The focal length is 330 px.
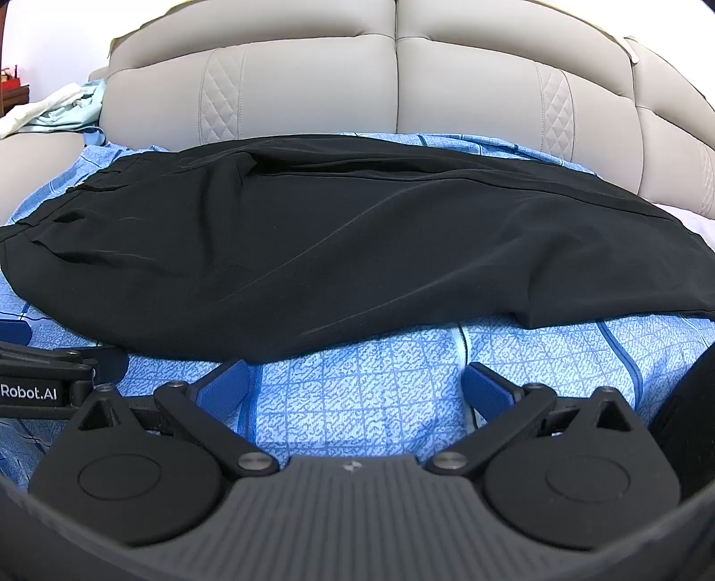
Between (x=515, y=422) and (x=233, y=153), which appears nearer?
(x=515, y=422)

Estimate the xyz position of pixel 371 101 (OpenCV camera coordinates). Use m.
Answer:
(0.031, -0.341, 0.553)

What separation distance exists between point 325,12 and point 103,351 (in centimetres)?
68.6

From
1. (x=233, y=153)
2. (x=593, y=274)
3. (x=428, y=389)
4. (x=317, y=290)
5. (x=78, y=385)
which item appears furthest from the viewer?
(x=233, y=153)

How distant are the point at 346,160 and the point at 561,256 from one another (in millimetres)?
207

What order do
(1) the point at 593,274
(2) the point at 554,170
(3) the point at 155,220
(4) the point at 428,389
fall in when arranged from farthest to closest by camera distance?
1. (2) the point at 554,170
2. (3) the point at 155,220
3. (1) the point at 593,274
4. (4) the point at 428,389

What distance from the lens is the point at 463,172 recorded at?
30.5cm

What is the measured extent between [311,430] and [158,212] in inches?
8.51

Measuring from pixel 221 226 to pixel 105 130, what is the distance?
2.125 feet

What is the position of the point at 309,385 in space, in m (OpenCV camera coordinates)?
(-0.021, 0.046, 0.152)

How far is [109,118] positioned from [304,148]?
1.963 ft

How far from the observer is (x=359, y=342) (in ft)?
0.556

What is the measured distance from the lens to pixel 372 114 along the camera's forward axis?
1.843 feet

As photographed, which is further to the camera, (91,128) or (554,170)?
(91,128)

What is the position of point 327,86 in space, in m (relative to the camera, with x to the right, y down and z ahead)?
(-0.049, -0.366, 0.535)

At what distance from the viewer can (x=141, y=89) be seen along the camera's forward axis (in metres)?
0.520

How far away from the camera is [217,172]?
270 millimetres

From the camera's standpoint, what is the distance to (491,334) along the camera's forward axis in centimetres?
17.5

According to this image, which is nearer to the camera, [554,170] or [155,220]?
[155,220]

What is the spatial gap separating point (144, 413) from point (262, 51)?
665mm

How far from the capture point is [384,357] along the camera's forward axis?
0.163 m

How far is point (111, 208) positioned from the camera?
23.3 cm

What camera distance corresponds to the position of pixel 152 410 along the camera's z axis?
3.01 inches
